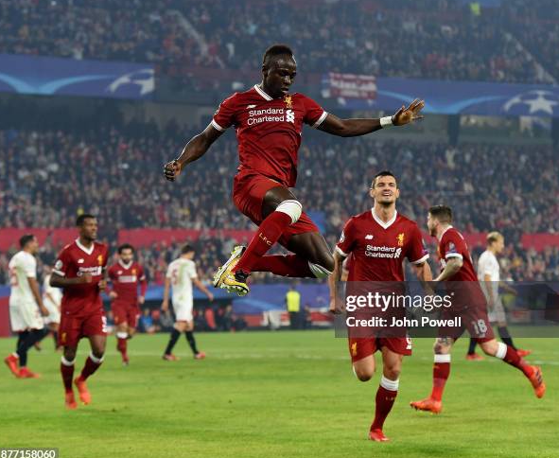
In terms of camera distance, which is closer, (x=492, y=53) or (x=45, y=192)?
(x=45, y=192)

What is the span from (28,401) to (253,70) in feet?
114

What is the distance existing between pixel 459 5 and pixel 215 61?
53.5ft

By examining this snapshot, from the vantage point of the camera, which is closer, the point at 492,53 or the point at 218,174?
the point at 218,174

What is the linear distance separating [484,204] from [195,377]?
31.1m

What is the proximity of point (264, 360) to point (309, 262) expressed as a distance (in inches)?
550

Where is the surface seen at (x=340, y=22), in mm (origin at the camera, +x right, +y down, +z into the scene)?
(3056, -10273, 53098)

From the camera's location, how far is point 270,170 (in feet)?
26.6

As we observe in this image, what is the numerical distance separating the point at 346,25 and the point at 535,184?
1219 centimetres

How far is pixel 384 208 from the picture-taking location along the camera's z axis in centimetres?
1021

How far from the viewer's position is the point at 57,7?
4667cm

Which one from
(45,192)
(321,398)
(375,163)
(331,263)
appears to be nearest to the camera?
(331,263)

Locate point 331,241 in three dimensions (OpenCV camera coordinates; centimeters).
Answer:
(202, 50, 4152)

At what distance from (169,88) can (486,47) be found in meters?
18.1

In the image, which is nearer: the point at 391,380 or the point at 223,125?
the point at 223,125

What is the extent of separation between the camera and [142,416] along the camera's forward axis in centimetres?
1271

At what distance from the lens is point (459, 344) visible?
2640 cm

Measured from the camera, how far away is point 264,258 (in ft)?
26.8

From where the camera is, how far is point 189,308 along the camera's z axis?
2233 cm

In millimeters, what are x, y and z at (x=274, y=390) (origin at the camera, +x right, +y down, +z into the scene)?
(-69, 2350, 15560)

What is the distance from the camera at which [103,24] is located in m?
47.3

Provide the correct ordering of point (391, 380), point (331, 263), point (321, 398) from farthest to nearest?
point (321, 398) > point (391, 380) > point (331, 263)

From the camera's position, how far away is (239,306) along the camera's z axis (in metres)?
37.6
